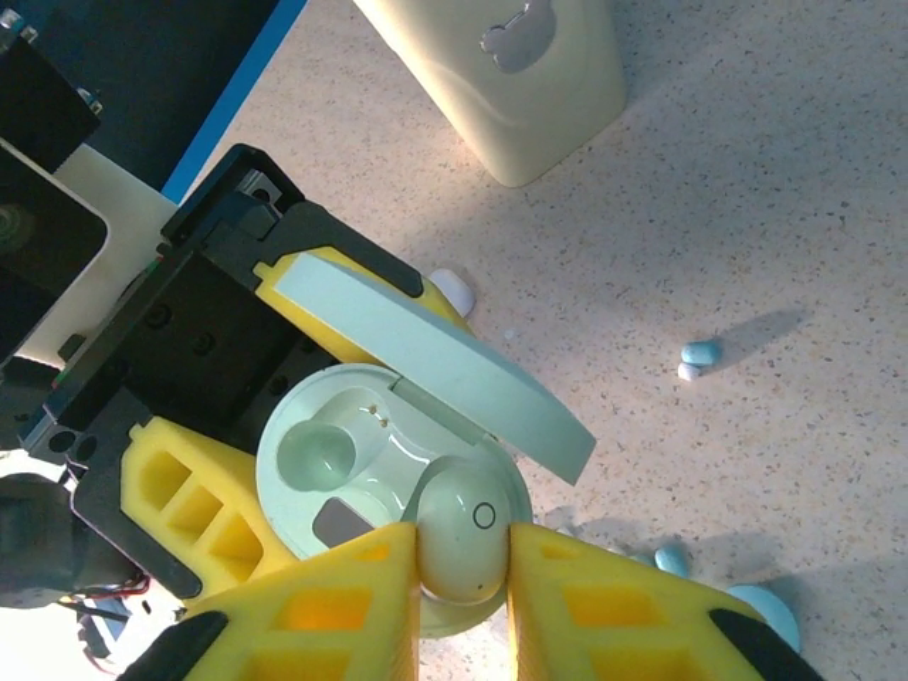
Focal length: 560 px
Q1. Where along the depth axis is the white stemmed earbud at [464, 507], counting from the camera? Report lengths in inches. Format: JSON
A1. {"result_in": 3}

